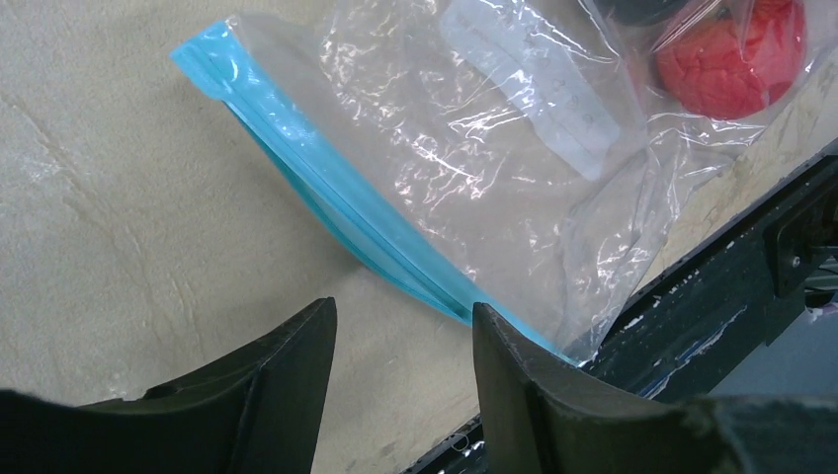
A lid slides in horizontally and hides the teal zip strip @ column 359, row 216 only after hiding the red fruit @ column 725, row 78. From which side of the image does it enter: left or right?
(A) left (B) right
B
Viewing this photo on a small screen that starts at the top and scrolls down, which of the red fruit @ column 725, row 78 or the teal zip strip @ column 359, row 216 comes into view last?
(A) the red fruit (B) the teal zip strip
B
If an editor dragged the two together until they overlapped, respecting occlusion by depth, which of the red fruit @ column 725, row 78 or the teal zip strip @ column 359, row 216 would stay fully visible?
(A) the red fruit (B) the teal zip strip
B
